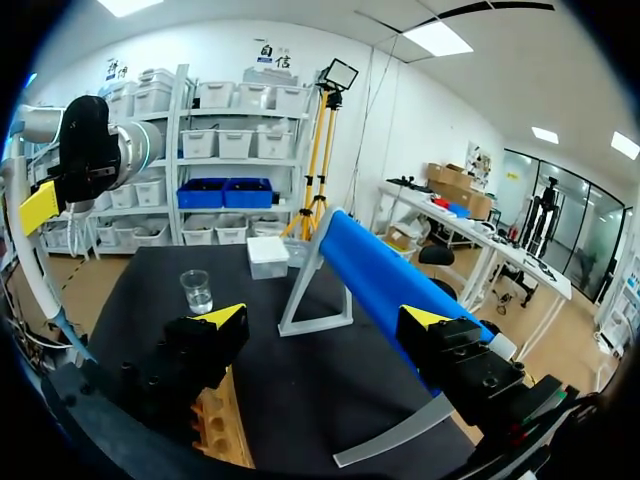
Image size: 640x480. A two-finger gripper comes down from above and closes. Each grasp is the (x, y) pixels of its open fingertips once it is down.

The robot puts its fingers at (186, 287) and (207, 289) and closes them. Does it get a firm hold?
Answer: No

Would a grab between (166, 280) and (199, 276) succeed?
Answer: No

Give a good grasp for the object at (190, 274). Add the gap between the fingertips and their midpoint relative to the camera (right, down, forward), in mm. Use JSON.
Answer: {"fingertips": [[179, 292], [214, 284]], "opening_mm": 87, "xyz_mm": [-278, 119, 389]}

